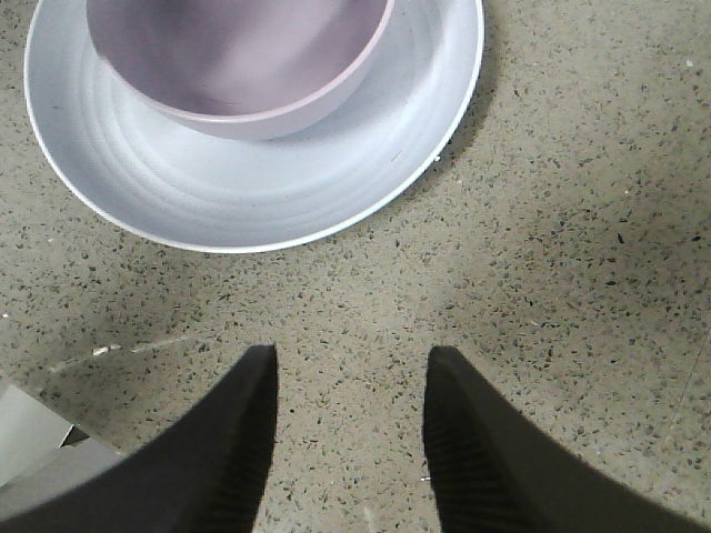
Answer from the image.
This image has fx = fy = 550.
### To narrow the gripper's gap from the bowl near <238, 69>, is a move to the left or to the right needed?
left

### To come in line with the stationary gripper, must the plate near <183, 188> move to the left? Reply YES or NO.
NO

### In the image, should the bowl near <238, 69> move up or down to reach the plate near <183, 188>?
down

